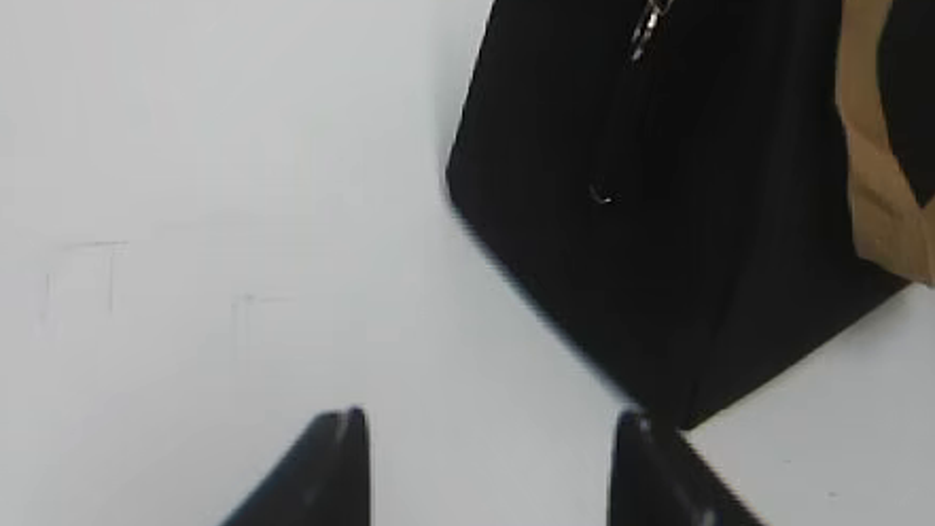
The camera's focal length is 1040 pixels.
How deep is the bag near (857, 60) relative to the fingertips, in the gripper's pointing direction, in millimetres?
214 mm in the pointing direction.
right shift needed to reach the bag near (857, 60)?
Yes.
